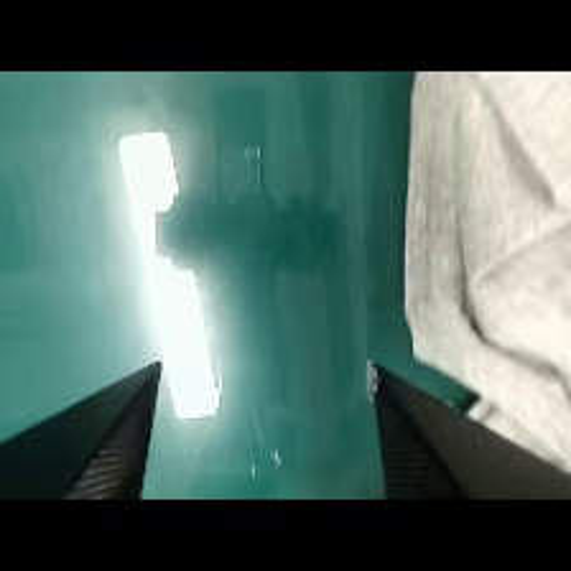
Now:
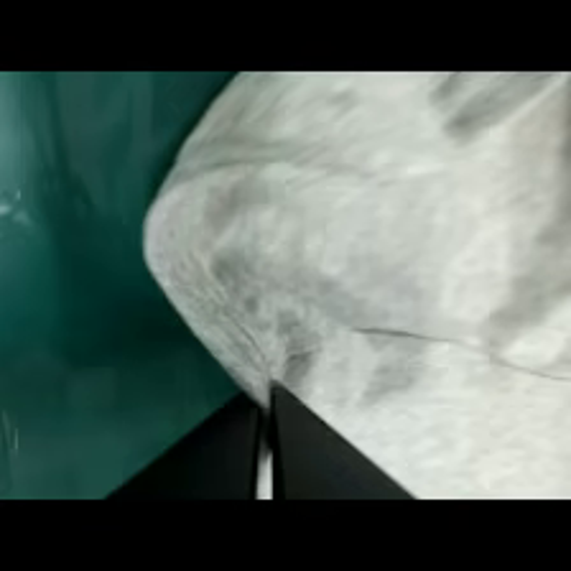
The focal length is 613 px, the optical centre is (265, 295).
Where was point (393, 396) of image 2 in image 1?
out of view
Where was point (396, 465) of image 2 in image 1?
out of view
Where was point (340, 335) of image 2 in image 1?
out of view
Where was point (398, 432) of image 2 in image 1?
out of view
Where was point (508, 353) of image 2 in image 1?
out of view
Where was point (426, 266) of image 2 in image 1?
out of view
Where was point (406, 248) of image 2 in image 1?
out of view
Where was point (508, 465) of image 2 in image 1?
out of view
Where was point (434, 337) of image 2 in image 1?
out of view
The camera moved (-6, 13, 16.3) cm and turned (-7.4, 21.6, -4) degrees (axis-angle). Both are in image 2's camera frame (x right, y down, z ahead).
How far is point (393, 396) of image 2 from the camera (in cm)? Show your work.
In image 1: out of view, so can't triangulate
Depth by eye ≈ 20.0 cm
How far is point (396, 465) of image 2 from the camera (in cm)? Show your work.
In image 1: out of view, so can't triangulate
Depth by eye ≈ 21.3 cm
